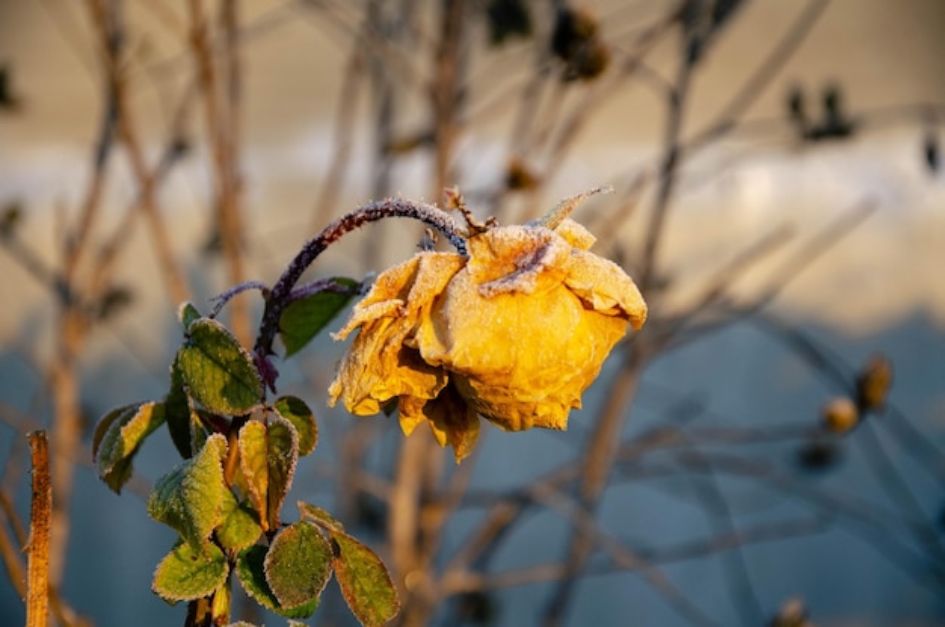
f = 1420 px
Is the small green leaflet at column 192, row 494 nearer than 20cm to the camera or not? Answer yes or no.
no

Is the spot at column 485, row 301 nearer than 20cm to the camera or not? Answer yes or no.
no

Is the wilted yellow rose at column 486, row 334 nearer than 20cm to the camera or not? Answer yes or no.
no

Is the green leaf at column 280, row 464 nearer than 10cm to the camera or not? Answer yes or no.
no

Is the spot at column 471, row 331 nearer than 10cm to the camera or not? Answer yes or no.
no

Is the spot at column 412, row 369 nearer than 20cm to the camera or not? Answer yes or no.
no

